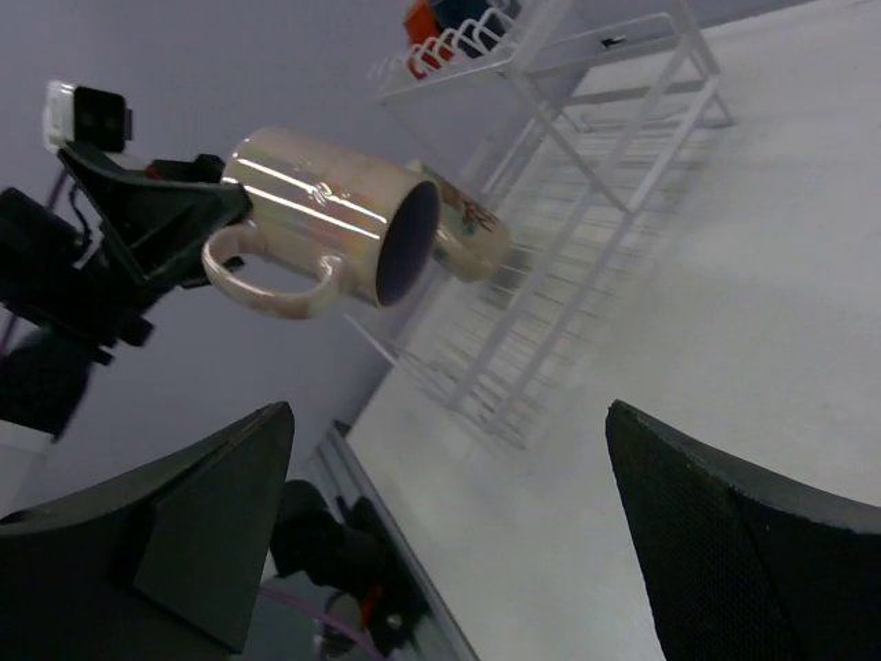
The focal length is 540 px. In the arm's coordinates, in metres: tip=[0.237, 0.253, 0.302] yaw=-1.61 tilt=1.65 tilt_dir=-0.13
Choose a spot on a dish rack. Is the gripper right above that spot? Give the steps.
Dish rack: at (490, 344)
Where the gripper would land: (848, 644)
Error right in the picture: about -0.131 m
Error up in the picture: about 0.244 m
Picture right, in the arm's axes = (cos(yaw), sin(yaw)) = (cos(-1.61), sin(-1.61)) = (-0.039, -0.999)
Picture up, in the arm's axes = (-sin(yaw), cos(yaw)) = (0.999, -0.039)
Move = error right * picture right + error up * picture up = -0.131 * (-0.039, -0.999) + 0.244 * (0.999, -0.039) = (0.249, 0.121) m
New position = tip + move = (0.237, 0.253) + (0.249, 0.121) = (0.486, 0.374) m
Length of the move = sqrt(0.249^2 + 0.121^2) = 0.277 m
Lined up (within 0.02 m)? 0.277 >= 0.02, so no
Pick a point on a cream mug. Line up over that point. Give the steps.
Cream mug: at (344, 216)
Where the gripper would land: (848, 644)
Error right in the picture: about -0.064 m
Error up in the picture: about 0.161 m
Picture right, in the arm's axes = (cos(yaw), sin(yaw)) = (cos(-1.61), sin(-1.61)) = (-0.039, -0.999)
Picture up, in the arm's axes = (-sin(yaw), cos(yaw)) = (0.999, -0.039)
Move = error right * picture right + error up * picture up = -0.064 * (-0.039, -0.999) + 0.161 * (0.999, -0.039) = (0.163, 0.058) m
New position = tip + move = (0.237, 0.253) + (0.163, 0.058) = (0.400, 0.311) m
Length of the move = sqrt(0.163^2 + 0.058^2) = 0.173 m
Lined up before the move (within 0.02 m)? 0.173 >= 0.02, so no
